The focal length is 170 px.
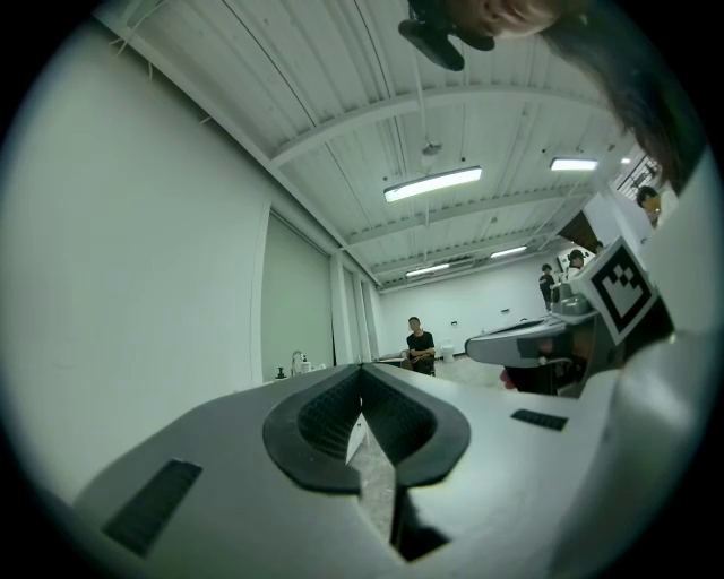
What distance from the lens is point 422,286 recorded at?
4958 millimetres

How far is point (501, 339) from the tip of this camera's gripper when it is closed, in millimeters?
125

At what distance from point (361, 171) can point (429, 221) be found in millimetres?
1387

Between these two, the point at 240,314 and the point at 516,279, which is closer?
the point at 240,314

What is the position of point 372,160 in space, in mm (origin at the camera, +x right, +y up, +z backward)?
(150, 1374, -1632)

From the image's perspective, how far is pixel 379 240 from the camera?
3.281 metres

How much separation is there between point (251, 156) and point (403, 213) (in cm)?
219.6

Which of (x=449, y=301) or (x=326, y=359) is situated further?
(x=449, y=301)

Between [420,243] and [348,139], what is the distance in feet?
8.833

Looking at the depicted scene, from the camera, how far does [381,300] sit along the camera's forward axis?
17.202 ft

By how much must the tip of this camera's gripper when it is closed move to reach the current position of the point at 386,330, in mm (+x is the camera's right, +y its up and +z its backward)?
(798, -1317, -4825)

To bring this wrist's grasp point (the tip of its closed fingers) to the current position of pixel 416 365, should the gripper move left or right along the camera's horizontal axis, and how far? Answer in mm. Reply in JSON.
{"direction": "right", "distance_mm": 844}

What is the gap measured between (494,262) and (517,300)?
4.459 feet

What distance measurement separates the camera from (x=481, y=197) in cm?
227.0

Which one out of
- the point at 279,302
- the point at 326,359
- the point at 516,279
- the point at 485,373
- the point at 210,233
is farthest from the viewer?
the point at 516,279

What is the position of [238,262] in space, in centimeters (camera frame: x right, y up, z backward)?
(-86.0, 15.5, -106.4)

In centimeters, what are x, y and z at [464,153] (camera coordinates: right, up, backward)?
(124.2, 155.6, -152.8)

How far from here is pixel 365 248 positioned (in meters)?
3.490

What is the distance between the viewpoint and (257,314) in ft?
3.738

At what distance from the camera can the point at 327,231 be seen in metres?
2.658

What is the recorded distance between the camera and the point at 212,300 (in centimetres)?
82.9

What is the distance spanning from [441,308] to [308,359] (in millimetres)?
4098

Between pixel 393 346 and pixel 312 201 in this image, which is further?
pixel 393 346

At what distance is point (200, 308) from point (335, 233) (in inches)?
82.53

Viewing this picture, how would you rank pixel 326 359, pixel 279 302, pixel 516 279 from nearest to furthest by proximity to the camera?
pixel 279 302 < pixel 326 359 < pixel 516 279

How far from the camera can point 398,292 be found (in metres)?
5.125

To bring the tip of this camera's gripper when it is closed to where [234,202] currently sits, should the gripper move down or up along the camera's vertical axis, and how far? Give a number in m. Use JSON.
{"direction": "up", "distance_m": 0.690}
